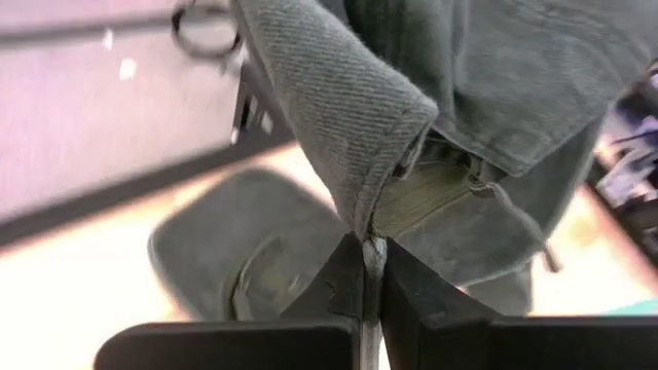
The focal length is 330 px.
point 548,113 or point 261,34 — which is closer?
point 261,34

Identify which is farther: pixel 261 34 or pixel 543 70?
pixel 543 70

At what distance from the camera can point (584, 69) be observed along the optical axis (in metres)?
0.139

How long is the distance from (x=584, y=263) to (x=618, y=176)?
21.4 cm

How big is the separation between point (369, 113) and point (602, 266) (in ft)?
2.047

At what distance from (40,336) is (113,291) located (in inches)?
2.17

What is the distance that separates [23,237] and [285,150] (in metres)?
0.256

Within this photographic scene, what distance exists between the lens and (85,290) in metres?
0.283

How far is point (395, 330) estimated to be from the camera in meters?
0.076

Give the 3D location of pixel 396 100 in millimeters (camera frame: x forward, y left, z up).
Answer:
(82, -16, 22)

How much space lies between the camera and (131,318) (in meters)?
0.286

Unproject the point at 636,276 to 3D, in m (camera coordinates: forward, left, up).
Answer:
(0.540, -0.500, -0.145)

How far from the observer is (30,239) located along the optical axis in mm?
281

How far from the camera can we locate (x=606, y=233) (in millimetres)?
562

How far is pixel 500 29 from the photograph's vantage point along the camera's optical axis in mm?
142

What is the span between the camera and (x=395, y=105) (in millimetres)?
82

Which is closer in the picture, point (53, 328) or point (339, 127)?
point (339, 127)

